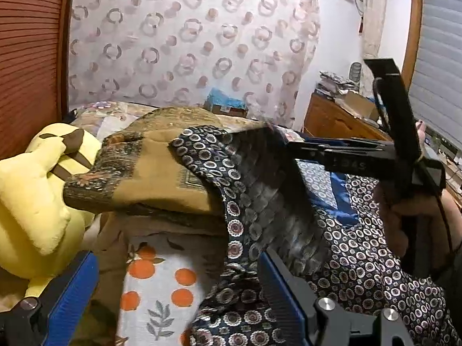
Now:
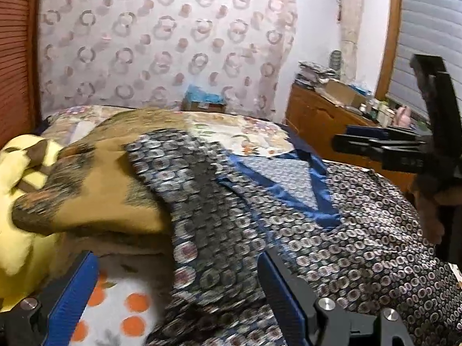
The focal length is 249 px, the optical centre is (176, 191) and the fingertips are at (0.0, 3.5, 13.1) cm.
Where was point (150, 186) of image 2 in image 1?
[199, 173]
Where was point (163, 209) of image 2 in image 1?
[213, 192]
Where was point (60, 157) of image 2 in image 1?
[107, 144]
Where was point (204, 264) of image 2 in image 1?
[250, 239]
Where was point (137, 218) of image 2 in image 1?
[191, 199]
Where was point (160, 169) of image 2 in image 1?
[205, 159]
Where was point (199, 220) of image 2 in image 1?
[244, 201]
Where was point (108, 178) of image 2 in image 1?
[158, 164]
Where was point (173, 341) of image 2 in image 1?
[221, 309]
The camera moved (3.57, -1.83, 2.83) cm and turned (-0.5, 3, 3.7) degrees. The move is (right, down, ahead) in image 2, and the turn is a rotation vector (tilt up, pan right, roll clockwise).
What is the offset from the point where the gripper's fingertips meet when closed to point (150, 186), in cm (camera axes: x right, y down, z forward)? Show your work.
Match in image 1: (199, 173)
Lens distortion: small
Corrected for the turn = (199, 173) rotated by (0.5, -3, -3.7) degrees = (185, 170)
Disparity in x = 185 − 150 = 35 px
Pixels from centre = 185 − 176 = 9 px
Depth = (focal length × move right − pixels from centre × move ahead) / disparity = (249 × 3.57 − 9 × 2.83) / 35 = (888.93 − 25.47) / 35 = 863.46 / 35 = 24.7 cm
Right of the camera = (x − centre x) × depth / focal length = (150 − 176) × 24.7 / 249 = -2.6 cm
Down from the camera = (y − centre y) × depth / focal length = (186 − 191) × 24.7 / 249 = -0.5 cm
Offset = (right, down, depth) − fingertips = (-2.6, -0.5, 24.7) − (0.0, 3.5, 13.1) = (-2.6, -4.0, 11.6) cm
Between the fingers? no
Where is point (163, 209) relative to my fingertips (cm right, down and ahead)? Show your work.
Match in image 1: (213, 192)
Lens distortion: small
Corrected for the turn = (213, 192) rotated by (0.5, -3, -3.7) degrees = (200, 188)
Disparity in x = 200 − 163 = 37 px
Pixels from centre = 200 − 176 = 24 px
Depth = (focal length × move right − pixels from centre × move ahead) / disparity = (249 × 3.57 − 24 × 2.83) / 37 = (888.93 − 67.92) / 37 = 821.01 / 37 = 22.2 cm
Right of the camera = (x − centre x) × depth / focal length = (163 − 176) × 22.2 / 249 = -1.2 cm
Down from the camera = (y − centre y) × depth / focal length = (209 − 191) × 22.2 / 249 = 1.6 cm
Offset = (right, down, depth) − fingertips = (-1.2, 1.6, 22.2) − (0.0, 3.5, 13.1) = (-1.2, -1.9, 9.1) cm
Between the fingers? no
